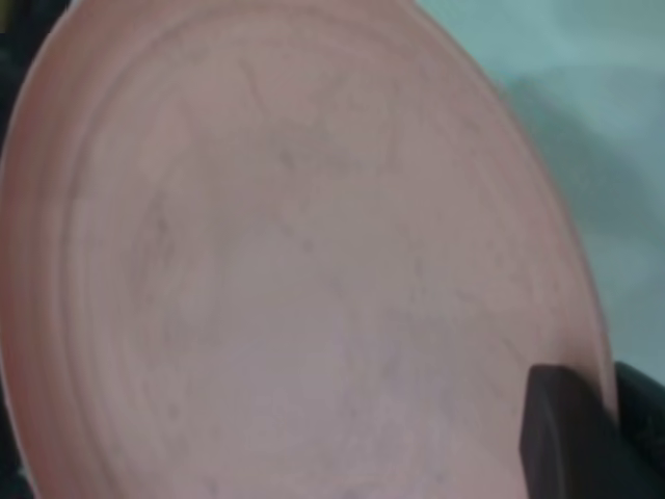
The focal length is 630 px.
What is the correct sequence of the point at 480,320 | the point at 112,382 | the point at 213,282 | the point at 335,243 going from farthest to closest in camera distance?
the point at 112,382, the point at 213,282, the point at 335,243, the point at 480,320

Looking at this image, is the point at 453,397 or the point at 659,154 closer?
the point at 453,397

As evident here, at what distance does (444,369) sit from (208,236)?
86 mm

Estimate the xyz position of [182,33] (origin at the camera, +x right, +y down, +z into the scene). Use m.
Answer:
(-0.042, -0.065, 0.187)

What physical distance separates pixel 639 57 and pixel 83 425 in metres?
0.247

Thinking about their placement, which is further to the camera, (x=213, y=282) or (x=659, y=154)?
(x=659, y=154)

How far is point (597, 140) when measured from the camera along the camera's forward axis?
24.9 centimetres

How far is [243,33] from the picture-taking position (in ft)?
0.573

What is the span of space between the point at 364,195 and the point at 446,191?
23 mm

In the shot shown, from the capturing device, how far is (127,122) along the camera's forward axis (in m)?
0.207

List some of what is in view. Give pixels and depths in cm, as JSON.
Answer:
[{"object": "plate", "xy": [291, 270], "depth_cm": 17.7}]

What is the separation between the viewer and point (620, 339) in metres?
0.241

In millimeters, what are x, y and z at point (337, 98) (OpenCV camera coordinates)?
(3, -40, 161)

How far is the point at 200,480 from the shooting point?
20.8cm

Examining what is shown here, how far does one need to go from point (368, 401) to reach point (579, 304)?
0.062 metres

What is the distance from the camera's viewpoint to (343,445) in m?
0.171

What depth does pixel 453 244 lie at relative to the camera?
0.146 meters

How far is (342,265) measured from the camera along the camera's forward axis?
167 mm
